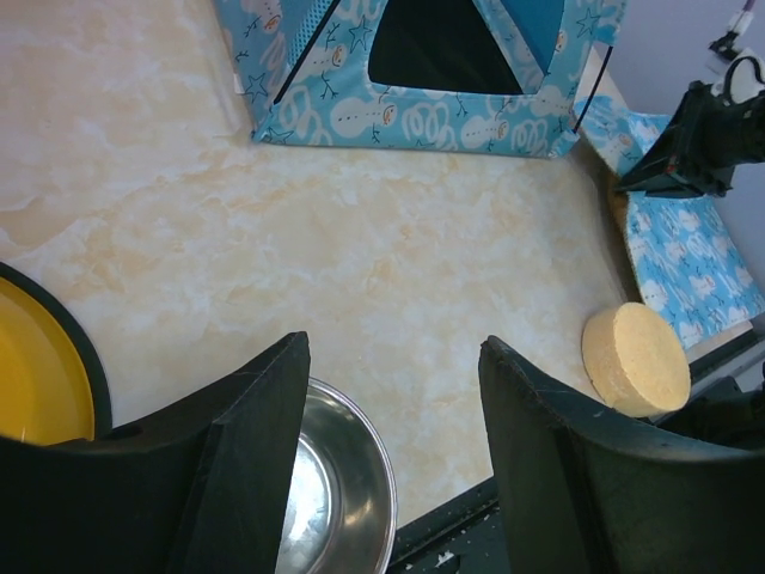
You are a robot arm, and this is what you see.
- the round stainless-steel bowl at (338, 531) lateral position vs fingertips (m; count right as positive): -0.030
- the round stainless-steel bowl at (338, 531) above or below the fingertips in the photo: below
